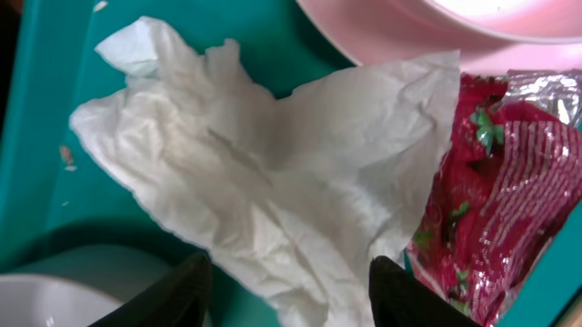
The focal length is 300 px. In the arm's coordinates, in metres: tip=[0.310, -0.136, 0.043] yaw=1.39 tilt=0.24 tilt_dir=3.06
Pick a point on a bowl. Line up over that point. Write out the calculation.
Bowl: at (516, 21)
Going straight down, the gripper lands at: (290, 241)
Gap right in the image: about 0.084 m
Gap up in the image: about 0.082 m
Image right, in the arm's axes = (cos(yaw), sin(yaw)) = (cos(1.39), sin(1.39)) = (0.180, 0.984)
Image up, in the arm's axes = (-sin(yaw), cos(yaw)) = (-0.984, 0.180)
Move = gap right * image right + gap up * image up = 0.084 * (0.180, 0.984) + 0.082 * (-0.984, 0.180) = (-0.066, 0.097) m
Target = tip + move = (0.310, -0.136) + (-0.066, 0.097) = (0.244, -0.039) m
Distance to move = sqrt((-0.066)^2 + 0.097^2) = 0.117 m
Lined up before moving (within 0.02 m)? 0.117 >= 0.02, so no
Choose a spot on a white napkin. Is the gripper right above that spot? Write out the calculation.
White napkin: at (285, 182)
Going straight down, the gripper lands at: (290, 241)
Gap right in the image: about -0.002 m
Gap up in the image: about 0.023 m
Image right, in the arm's axes = (cos(yaw), sin(yaw)) = (cos(1.39), sin(1.39)) = (0.180, 0.984)
Image up, in the arm's axes = (-sin(yaw), cos(yaw)) = (-0.984, 0.180)
Move = gap right * image right + gap up * image up = -0.002 * (0.180, 0.984) + 0.023 * (-0.984, 0.180) = (-0.023, 0.002) m
Target = tip + move = (0.310, -0.136) + (-0.023, 0.002) = (0.287, -0.134) m
Distance to move = sqrt((-0.023)^2 + 0.002^2) = 0.023 m
Lined up (within 0.02 m)? 0.023 >= 0.02, so no
